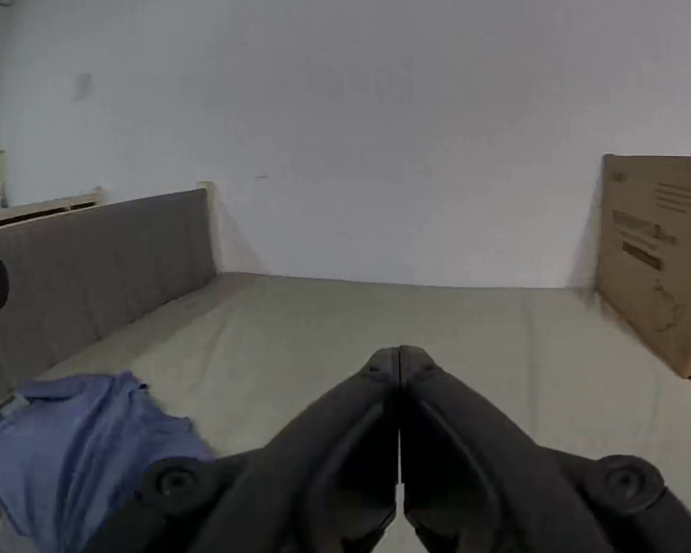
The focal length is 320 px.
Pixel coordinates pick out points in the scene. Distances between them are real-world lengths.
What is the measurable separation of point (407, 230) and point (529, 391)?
0.688 meters

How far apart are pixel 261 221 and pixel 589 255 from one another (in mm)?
1253

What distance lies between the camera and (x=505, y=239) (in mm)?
1010

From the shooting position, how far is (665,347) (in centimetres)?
50.9

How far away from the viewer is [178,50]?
107.4 cm

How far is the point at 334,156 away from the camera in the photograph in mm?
1072

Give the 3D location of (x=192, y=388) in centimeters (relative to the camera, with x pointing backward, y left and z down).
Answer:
(-62.3, 32.6, 24.4)

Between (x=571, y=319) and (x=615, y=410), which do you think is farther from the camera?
(x=571, y=319)

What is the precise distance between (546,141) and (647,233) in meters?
0.463

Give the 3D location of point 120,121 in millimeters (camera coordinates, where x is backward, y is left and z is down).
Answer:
(-1262, 1177, -701)

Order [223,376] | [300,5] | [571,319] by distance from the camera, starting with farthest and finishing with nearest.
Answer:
1. [300,5]
2. [571,319]
3. [223,376]

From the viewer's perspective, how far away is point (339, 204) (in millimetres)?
1125

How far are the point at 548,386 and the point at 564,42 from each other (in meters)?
1.083

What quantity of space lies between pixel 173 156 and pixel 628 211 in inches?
68.51

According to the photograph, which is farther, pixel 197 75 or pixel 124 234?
pixel 197 75

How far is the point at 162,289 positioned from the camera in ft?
3.327

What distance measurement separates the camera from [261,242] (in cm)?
126.3

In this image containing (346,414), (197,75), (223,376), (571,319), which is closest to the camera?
(346,414)

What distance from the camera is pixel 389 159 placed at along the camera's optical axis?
1026mm

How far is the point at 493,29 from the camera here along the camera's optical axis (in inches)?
30.32

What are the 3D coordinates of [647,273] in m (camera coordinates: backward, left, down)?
(-0.606, -0.796, 0.033)

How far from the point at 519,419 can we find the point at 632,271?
2.022 ft

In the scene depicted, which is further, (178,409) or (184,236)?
(184,236)
